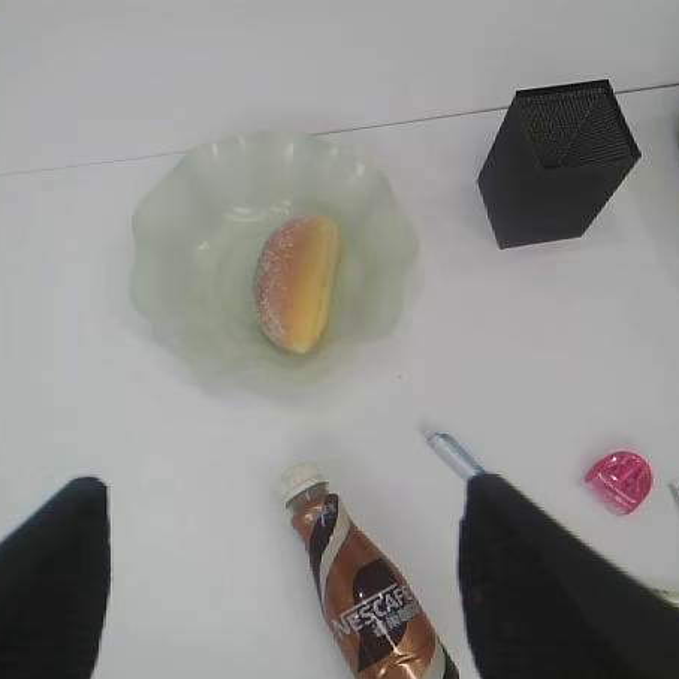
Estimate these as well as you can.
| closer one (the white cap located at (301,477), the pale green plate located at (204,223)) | white cap |
